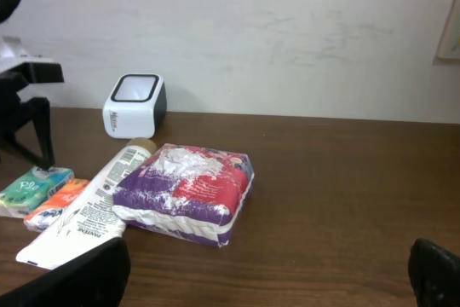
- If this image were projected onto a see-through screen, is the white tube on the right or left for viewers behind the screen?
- Right
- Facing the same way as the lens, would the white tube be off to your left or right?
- Left
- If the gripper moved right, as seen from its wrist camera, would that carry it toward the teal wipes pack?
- No
